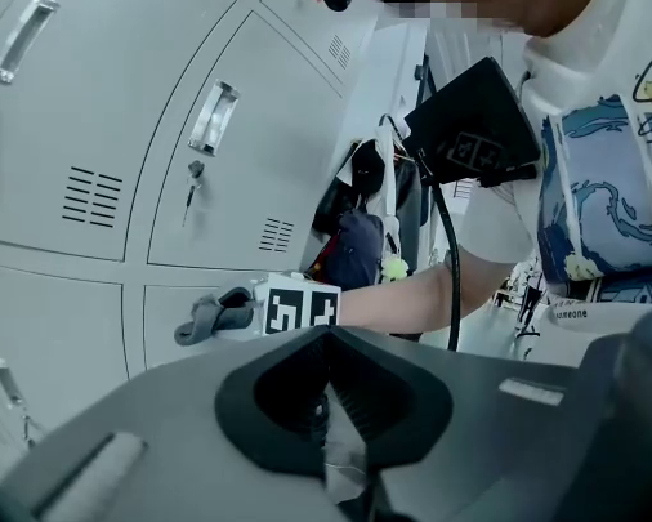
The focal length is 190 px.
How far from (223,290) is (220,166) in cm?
17.6

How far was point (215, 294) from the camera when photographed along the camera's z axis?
0.266m

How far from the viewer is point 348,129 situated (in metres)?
0.987

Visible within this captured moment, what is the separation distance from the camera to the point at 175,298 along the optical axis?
0.808ft

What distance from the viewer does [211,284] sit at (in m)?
0.283

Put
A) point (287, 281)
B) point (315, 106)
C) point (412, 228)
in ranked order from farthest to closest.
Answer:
point (412, 228), point (315, 106), point (287, 281)

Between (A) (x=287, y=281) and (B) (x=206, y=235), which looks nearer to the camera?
(A) (x=287, y=281)

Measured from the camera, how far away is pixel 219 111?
0.637 feet

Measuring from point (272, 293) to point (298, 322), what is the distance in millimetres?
44

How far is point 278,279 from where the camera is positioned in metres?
0.207

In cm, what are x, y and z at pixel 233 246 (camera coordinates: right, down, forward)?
(-14.6, -2.0, 29.1)

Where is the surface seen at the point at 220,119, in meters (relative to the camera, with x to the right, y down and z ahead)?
(-0.143, -0.186, 0.200)

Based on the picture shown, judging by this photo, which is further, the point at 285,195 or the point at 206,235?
the point at 285,195

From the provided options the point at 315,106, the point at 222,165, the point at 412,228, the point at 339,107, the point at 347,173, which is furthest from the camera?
the point at 412,228

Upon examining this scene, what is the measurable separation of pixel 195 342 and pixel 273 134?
1.074ft

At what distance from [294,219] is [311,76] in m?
0.281

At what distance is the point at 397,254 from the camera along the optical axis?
0.859 meters

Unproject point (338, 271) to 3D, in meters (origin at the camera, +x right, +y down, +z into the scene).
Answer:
(0.046, 0.040, 0.736)

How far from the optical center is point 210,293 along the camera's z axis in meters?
0.286

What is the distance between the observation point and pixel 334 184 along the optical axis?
3.134ft

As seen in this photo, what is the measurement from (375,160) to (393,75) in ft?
3.941

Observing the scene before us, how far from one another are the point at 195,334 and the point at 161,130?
0.254 m

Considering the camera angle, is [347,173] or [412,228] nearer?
[347,173]
